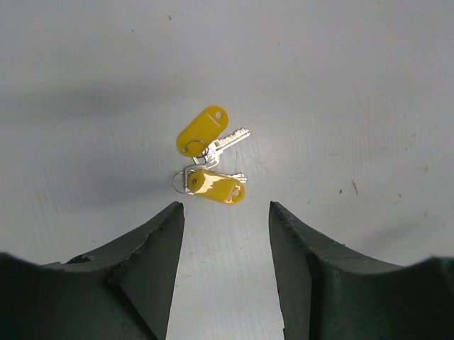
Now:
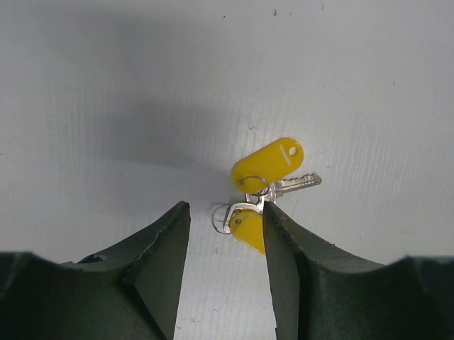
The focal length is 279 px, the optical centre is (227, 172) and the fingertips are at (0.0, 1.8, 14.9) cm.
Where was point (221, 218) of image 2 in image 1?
[180, 183]
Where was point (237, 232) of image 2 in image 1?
[196, 190]
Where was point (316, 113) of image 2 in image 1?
[227, 82]
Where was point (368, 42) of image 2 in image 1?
[247, 20]
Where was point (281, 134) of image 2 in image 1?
[205, 105]
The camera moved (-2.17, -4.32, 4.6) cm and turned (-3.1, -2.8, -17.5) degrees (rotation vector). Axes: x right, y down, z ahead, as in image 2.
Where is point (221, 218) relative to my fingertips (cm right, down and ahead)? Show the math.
Match in image 1: (180, 183)
Lens distortion: small
Corrected for the turn = (180, 183) rotated by (3.1, 2.8, 17.5) degrees = (195, 156)
Shift in y = 156 - 218 = -62 px
Pixels from centre = 156 - 172 = -16 px
Depth = (focal length · move down - pixels from centre · move ahead) / shift = (279 · (-4.32) - (-16) · 4.6) / (-62) = (-1205.28 - (-73.6)) / (-62) = -1131.68 / (-62) = 18.3 cm
Right of the camera = (x - centre x) · depth / focal length = (221 - 227) · 18.3 / 279 = -0.4 cm
Down from the camera = (y - centre y) · depth / focal length = (218 - 172) · 18.3 / 279 = 3.0 cm
From the fingertips = (right, down, depth) - fingertips = (-0.4, 3.0, 18.3) - (0.0, 1.8, 14.9) = (-0.4, 1.2, 3.4) cm
Between the fingers? no
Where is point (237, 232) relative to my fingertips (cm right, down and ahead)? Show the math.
Match in image 1: (196, 190)
Lens distortion: small
Corrected for the turn = (196, 190) rotated by (3.1, 2.8, 17.5) degrees = (208, 167)
Shift in y = 167 - 232 = -65 px
Pixels from centre = 167 - 172 = -5 px
Depth = (focal length · move down - pixels from centre · move ahead) / shift = (279 · (-4.32) - (-5) · 4.6) / (-65) = (-1205.28 - (-23)) / (-65) = -1182.28 / (-65) = 18.2 cm
Right of the camera = (x - centre x) · depth / focal length = (237 - 227) · 18.2 / 279 = 0.7 cm
Down from the camera = (y - centre y) · depth / focal length = (232 - 172) · 18.2 / 279 = 3.9 cm
From the fingertips = (right, down, depth) - fingertips = (0.7, 3.9, 18.2) - (0.0, 1.8, 14.9) = (0.7, 2.1, 3.3) cm
Between the fingers? no
